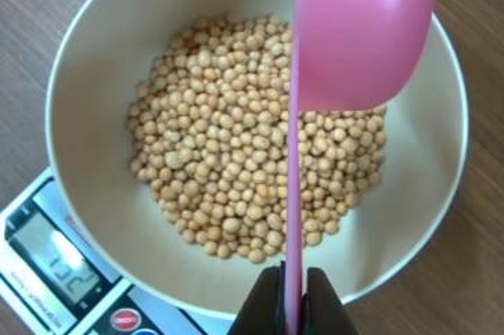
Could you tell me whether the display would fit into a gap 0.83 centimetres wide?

no

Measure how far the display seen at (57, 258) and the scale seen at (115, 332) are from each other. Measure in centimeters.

5.0 centimetres

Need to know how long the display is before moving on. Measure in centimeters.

5.0 centimetres

